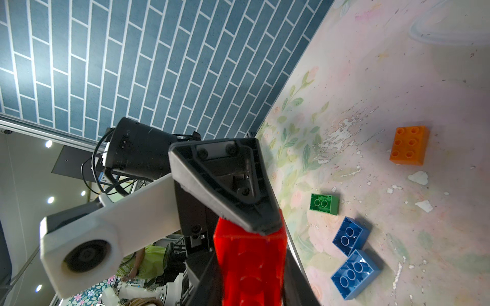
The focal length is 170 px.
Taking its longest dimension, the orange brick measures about 5.1 cm.
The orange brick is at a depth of 23.7 cm.
